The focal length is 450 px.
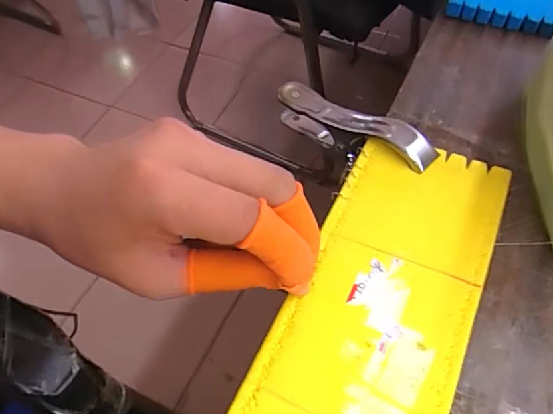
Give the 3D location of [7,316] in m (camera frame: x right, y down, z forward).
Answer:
(-0.164, 0.067, 0.277)

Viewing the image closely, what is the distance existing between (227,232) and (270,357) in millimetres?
62

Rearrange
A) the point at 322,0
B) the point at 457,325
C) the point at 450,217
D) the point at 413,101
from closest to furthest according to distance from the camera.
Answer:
the point at 457,325 → the point at 450,217 → the point at 413,101 → the point at 322,0

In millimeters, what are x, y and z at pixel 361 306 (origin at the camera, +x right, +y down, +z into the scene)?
(39, 46, 210)

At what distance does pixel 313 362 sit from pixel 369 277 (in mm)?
49

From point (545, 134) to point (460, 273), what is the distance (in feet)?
0.297

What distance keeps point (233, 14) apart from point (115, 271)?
4.919 ft

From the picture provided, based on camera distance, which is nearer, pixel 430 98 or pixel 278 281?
pixel 278 281

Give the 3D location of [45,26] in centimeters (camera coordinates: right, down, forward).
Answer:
(-77.2, -60.3, 151.7)

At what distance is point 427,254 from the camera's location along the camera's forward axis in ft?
0.734

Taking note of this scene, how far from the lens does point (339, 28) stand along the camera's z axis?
80.3 cm

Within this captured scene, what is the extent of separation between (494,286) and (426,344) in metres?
0.055

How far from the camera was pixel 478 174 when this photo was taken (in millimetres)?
252

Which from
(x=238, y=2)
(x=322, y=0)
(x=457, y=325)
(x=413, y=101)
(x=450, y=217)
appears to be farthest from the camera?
(x=238, y=2)

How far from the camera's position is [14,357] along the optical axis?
0.855 ft

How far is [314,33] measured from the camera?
2.639 ft

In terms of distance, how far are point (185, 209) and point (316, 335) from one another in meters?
0.083

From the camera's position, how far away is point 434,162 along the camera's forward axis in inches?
10.05

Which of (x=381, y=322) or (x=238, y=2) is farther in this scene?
(x=238, y=2)

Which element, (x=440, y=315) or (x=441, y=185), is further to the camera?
(x=441, y=185)

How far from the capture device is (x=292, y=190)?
202 millimetres

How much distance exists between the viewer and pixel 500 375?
20.3 cm

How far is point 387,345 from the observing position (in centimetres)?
19.9
